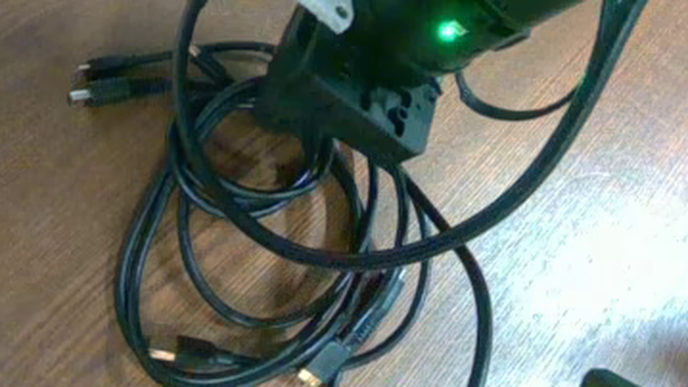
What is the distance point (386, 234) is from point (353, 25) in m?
0.14

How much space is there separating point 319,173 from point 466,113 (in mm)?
118

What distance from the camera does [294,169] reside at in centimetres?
34.8

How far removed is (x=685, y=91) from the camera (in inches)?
18.95

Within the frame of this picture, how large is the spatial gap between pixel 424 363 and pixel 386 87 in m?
0.15

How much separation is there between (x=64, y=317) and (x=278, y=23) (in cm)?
21.1

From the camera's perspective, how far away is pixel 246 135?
1.131 feet

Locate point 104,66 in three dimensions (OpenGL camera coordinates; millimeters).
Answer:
(-131, 70, -328)

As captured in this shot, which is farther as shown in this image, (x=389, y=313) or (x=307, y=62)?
(x=389, y=313)

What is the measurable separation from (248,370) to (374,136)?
12.3 cm

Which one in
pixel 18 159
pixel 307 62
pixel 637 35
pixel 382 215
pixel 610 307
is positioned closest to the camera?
pixel 307 62

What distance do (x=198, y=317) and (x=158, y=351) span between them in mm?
25

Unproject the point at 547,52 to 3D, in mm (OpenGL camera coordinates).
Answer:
(141, 99, -448)

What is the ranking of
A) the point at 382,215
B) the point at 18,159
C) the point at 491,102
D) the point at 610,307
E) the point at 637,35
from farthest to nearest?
1. the point at 637,35
2. the point at 491,102
3. the point at 610,307
4. the point at 382,215
5. the point at 18,159

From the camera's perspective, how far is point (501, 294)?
14.34 inches

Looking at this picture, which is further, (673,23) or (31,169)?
(673,23)

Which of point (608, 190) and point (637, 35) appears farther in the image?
point (637, 35)

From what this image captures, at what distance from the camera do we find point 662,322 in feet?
1.30

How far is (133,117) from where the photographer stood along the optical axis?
1.069 ft

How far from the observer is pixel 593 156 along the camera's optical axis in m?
0.43

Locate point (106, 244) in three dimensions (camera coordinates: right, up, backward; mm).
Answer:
(-117, -25, -298)

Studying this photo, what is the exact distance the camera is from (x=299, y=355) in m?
0.30

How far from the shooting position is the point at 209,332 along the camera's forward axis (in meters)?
0.30
